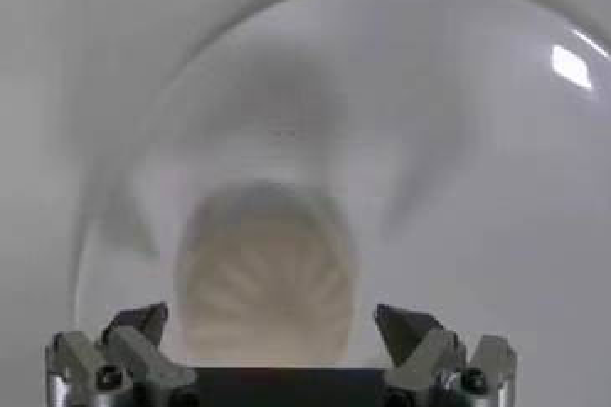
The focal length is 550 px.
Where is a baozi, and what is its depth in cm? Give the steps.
Position in the image: (266, 268)
Edges: (177, 285), (352, 285)
Apparent size = 352 − 177 = 175 px
Real size ≈ 8.6 cm
Depth = focal length × real size ÷ apparent size = 550 × 8.6 ÷ 175 = 27.0 cm
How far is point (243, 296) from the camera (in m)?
0.269
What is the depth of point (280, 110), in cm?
26.2
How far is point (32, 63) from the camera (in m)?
0.261
